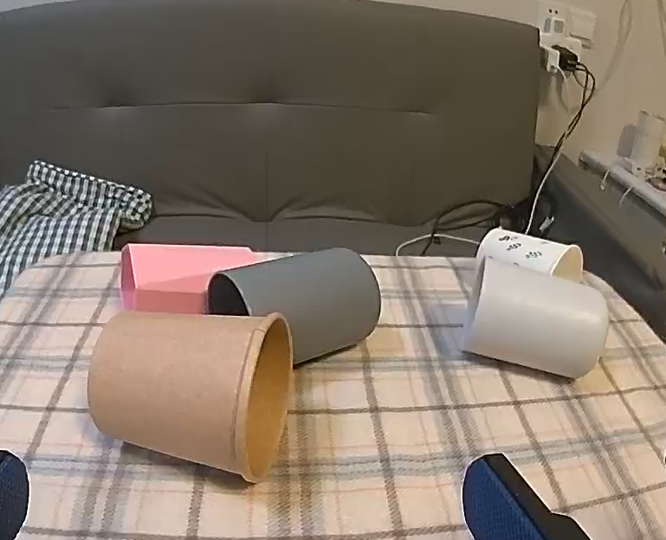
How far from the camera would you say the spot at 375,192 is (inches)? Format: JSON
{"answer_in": 42.3}
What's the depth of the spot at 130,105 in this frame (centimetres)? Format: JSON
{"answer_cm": 95.7}
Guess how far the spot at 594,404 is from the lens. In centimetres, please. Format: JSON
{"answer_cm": 35.5}
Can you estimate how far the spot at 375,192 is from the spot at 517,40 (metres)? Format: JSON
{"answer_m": 0.462}
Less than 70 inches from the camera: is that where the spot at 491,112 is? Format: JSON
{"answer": true}
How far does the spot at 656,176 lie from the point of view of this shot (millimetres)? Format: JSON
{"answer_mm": 1113}
